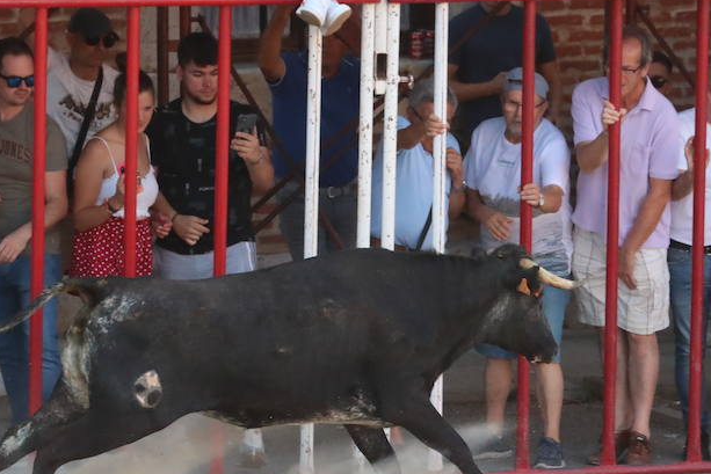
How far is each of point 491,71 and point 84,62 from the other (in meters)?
2.24

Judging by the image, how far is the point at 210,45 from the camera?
20220 mm

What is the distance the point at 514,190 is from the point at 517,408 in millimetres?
1033

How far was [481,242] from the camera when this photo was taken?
68.8 feet

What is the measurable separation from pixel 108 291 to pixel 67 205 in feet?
8.32

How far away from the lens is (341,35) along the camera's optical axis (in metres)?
21.5

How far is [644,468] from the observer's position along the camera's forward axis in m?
20.7

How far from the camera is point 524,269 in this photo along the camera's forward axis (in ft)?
61.9

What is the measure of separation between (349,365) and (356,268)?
458 mm

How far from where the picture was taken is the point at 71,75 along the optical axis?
21189 millimetres

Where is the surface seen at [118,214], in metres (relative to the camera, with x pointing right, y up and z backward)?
(-0.99, 0.09, -20.08)

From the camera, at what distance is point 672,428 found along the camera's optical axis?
2287cm

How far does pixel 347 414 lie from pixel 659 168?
8.24 feet

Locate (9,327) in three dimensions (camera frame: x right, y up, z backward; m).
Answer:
(-1.34, -0.35, -18.63)

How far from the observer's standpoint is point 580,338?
26691mm

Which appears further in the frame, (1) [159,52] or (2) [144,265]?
(1) [159,52]

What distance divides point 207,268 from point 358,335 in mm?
2283

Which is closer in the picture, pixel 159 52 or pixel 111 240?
pixel 111 240

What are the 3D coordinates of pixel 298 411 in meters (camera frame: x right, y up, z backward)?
(-0.22, -0.67, -18.32)

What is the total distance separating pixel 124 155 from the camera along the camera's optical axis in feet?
65.6
